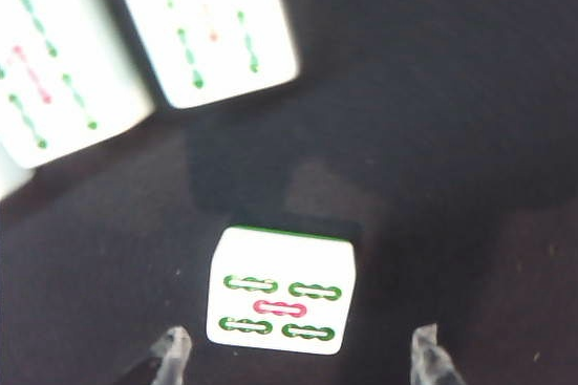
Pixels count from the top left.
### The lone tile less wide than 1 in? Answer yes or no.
No

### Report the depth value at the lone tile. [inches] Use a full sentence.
The camera sees the lone tile at a depth of 5.8 in.

